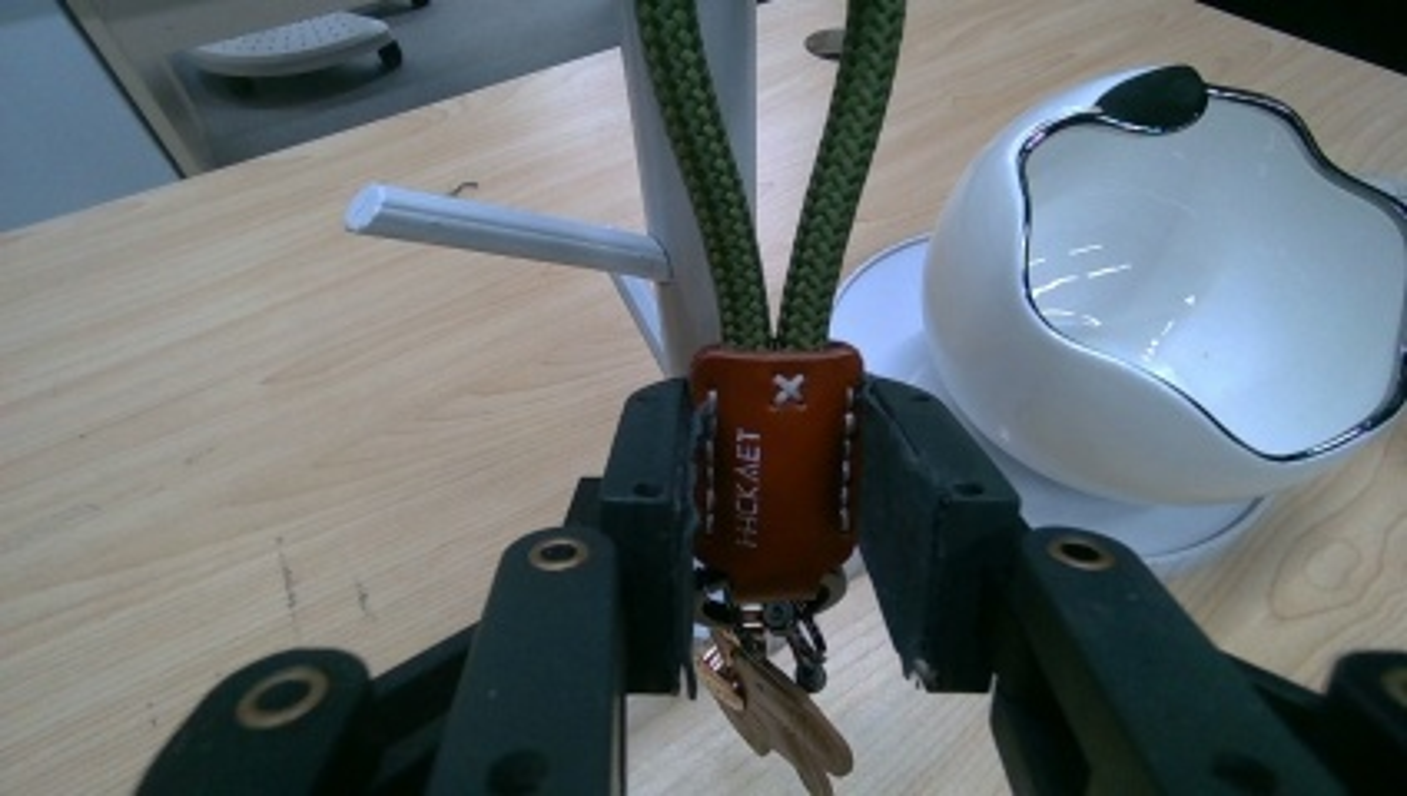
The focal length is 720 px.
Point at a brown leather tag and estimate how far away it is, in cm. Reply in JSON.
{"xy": [774, 396], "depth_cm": 9.1}
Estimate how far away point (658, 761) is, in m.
0.198
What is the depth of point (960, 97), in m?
0.423
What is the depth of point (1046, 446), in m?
0.201
